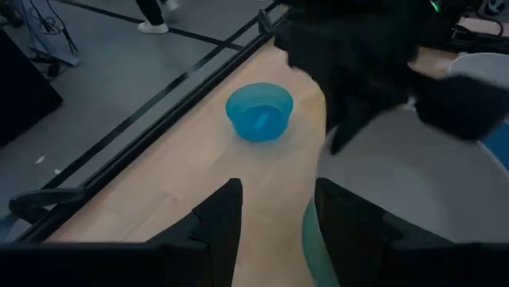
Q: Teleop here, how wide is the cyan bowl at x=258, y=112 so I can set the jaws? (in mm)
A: 116 mm
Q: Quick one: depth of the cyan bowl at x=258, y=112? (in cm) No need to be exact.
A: 50 cm
